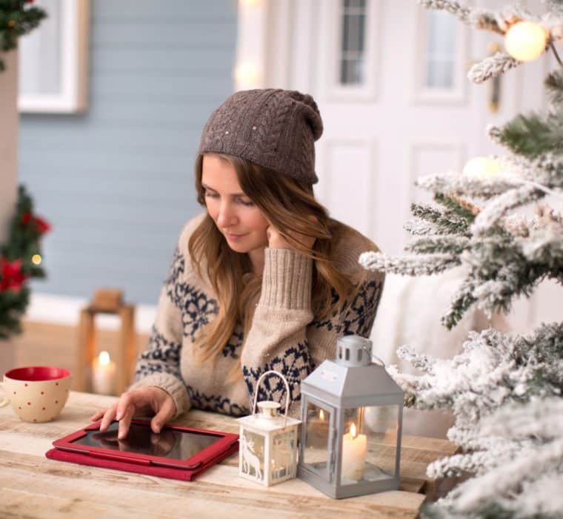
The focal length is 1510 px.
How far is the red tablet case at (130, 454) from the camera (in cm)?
236.7
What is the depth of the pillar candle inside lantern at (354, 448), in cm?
227.8
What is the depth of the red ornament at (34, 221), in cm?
487.3
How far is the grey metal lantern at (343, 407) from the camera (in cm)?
228.1
